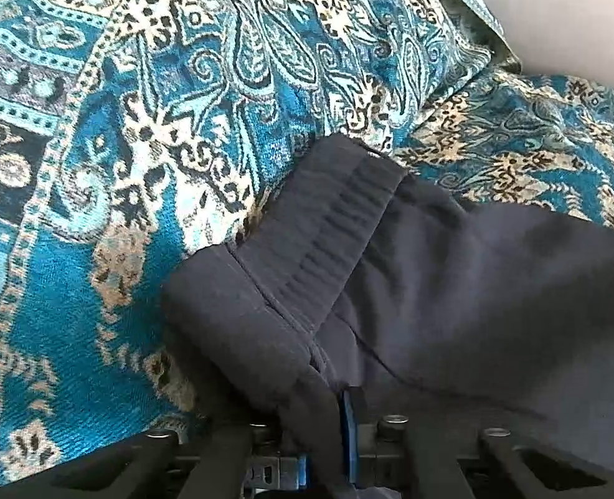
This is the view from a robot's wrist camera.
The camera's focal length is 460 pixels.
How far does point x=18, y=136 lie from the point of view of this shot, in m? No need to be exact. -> 0.14 m
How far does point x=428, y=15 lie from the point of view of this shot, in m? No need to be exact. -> 0.34 m
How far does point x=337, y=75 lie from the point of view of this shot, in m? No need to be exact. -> 0.26 m
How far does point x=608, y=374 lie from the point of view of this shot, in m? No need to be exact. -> 0.16 m
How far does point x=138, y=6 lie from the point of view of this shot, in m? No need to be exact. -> 0.19 m
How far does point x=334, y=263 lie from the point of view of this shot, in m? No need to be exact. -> 0.19 m
